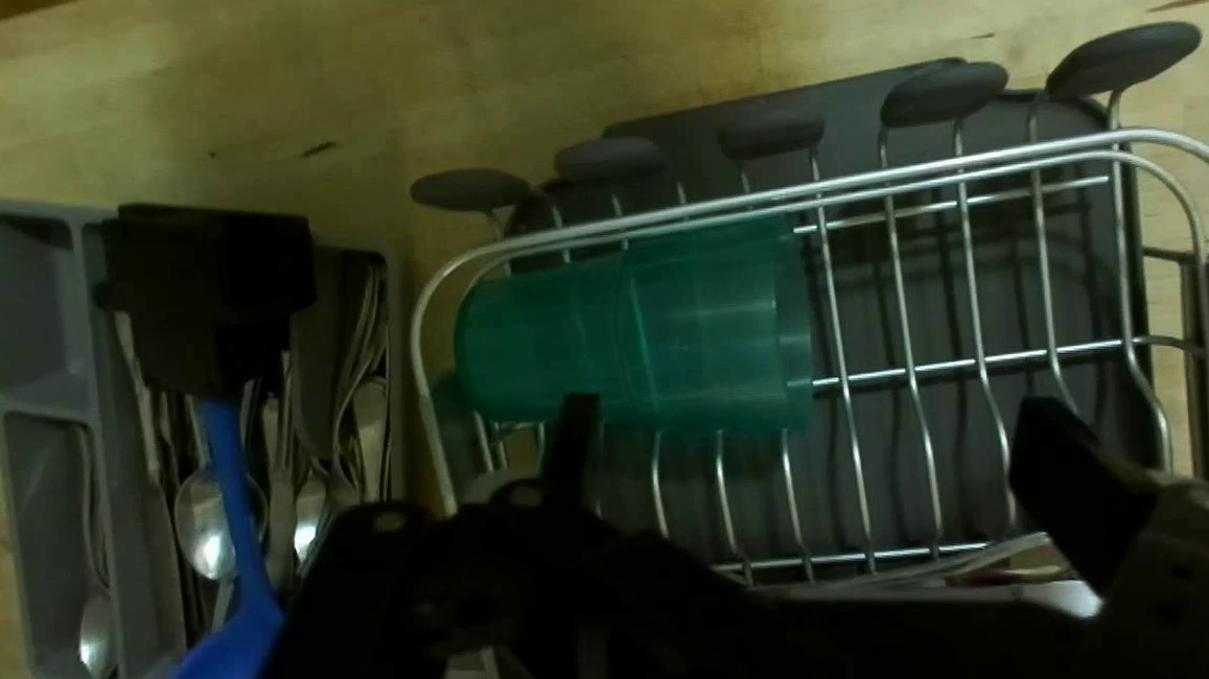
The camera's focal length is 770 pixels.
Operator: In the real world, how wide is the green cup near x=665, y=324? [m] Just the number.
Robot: 0.071
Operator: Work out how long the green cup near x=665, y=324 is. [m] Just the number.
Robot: 0.148
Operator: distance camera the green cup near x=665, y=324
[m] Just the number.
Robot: 0.296
